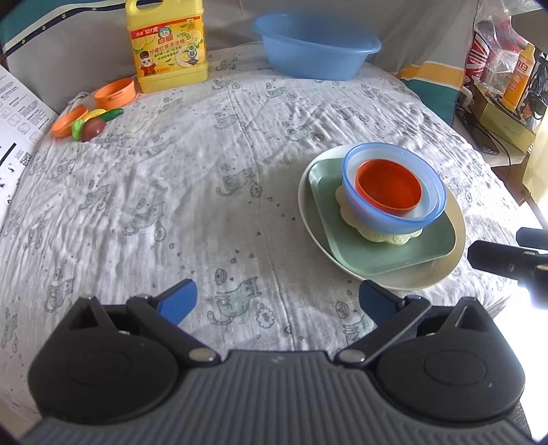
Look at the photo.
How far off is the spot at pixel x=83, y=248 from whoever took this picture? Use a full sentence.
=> The spot at pixel x=83, y=248 has a depth from the camera of 0.216 m.
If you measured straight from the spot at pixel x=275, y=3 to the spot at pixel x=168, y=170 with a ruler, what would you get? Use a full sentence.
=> The actual distance between the spot at pixel x=275, y=3 and the spot at pixel x=168, y=170 is close to 0.520 m.
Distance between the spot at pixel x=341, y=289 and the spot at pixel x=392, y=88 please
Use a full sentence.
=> The distance separating the spot at pixel x=341, y=289 and the spot at pixel x=392, y=88 is roughly 0.485 m.
